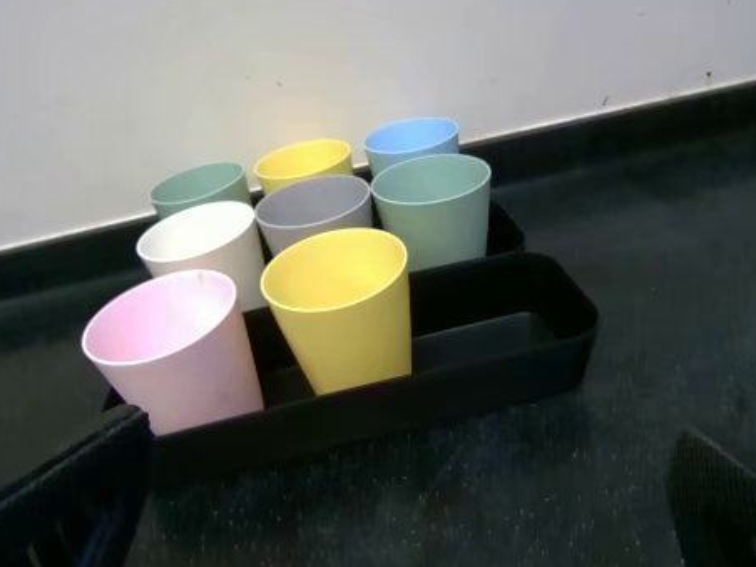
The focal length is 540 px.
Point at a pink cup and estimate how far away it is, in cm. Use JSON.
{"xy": [153, 321], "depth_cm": 28.5}
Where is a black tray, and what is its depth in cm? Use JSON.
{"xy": [502, 311], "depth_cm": 34.5}
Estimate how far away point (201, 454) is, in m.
0.270
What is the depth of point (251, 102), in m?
0.454
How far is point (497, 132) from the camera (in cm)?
48.8
